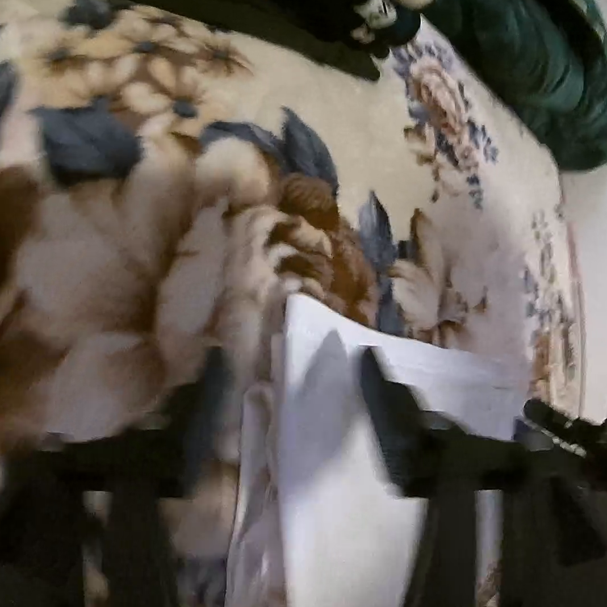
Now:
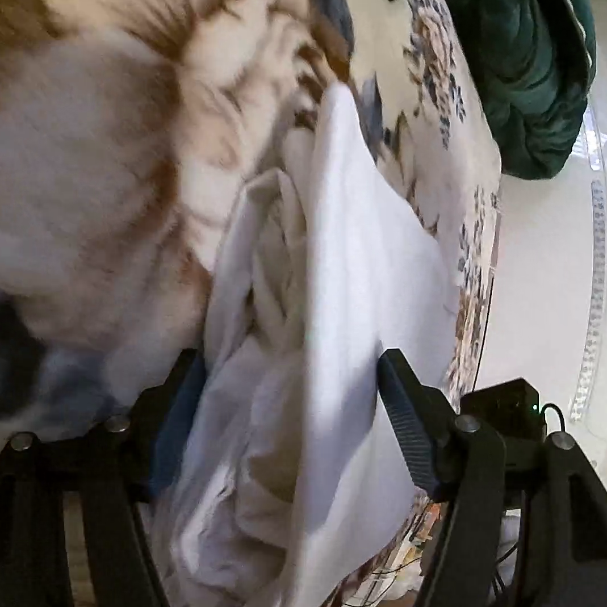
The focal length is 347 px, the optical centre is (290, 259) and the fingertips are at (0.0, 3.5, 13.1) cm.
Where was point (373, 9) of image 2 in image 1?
[354, 112]
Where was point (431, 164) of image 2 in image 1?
[465, 239]
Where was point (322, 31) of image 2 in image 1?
[293, 195]
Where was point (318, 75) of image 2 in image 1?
[299, 247]
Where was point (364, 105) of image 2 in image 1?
[364, 238]
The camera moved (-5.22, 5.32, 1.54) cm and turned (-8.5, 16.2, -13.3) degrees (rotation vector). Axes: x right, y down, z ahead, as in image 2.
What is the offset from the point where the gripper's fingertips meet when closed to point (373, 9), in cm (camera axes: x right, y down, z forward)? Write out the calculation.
Same point in image 1: (354, 112)
Lens distortion: too large to triangulate
Estimated depth ≈ 19.9 cm
Right of the camera ≈ 6.1 cm
Down from the camera ≈ -18.2 cm
From the fingertips = (right, down, depth) − fingertips = (6.1, -18.2, 19.9) − (0.0, 3.5, 13.1) = (6.1, -21.7, 6.8) cm
Would closing now pinch that exact spot? no
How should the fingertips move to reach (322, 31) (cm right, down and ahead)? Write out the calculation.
Same point in image 1: (293, 195)
Lens distortion: noticeable, but triangulation still works here
With the camera's turn undone = (293, 195) rotated by (8.5, -16.2, 13.3) degrees = (214, 128)
Shift in x = 214 − 322 = -108 px
Pixels from centre = 214 − 290 = -76 px
Depth = (focal length × move right − pixels from centre × move ahead) / shift = (347 × (-5.22) − (-76) × 1.54) / (-108) = (-1811.34 − (-117.04)) / (-108) = -1694.3 / (-108) = 15.7 cm
Right of the camera ≈ 1.7 cm
Down from the camera ≈ -12.3 cm
From the fingertips = (right, down, depth) − fingertips = (1.7, -12.3, 15.7) − (0.0, 3.5, 13.1) = (1.7, -15.8, 2.6) cm
Would closing now pinch that exact spot? no
